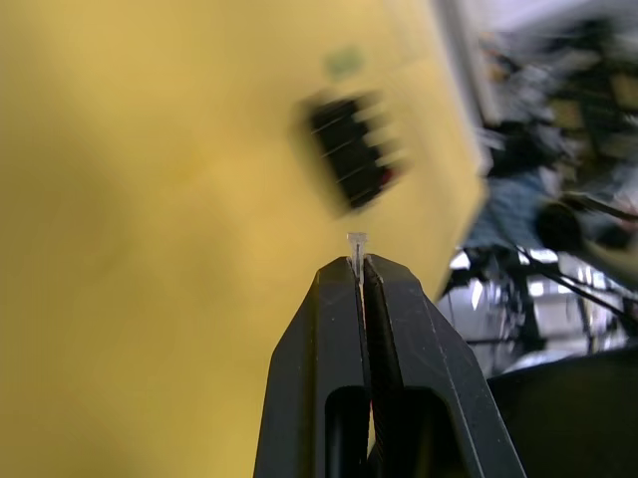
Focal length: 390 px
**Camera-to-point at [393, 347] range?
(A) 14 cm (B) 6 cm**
B

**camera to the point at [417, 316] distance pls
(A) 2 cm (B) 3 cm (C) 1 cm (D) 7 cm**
D

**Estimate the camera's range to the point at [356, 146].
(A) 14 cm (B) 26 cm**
B

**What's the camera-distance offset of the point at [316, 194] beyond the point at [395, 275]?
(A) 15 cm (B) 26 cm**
A

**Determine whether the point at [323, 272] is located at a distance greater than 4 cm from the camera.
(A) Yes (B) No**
A

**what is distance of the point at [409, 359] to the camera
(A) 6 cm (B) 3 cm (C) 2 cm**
A

